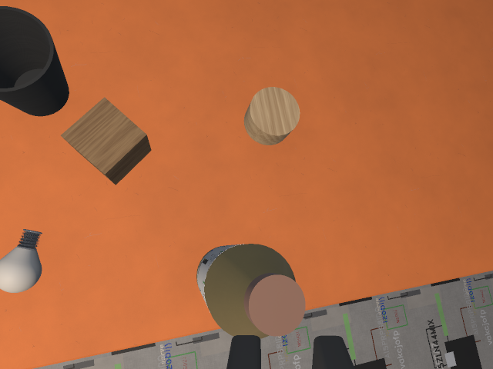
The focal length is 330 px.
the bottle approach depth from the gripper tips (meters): 0.055
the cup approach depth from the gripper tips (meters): 0.284
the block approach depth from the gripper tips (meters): 0.221
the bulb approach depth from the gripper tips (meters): 0.165
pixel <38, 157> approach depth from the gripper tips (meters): 0.247
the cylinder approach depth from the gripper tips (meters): 0.291
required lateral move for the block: left
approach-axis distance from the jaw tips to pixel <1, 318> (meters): 0.161
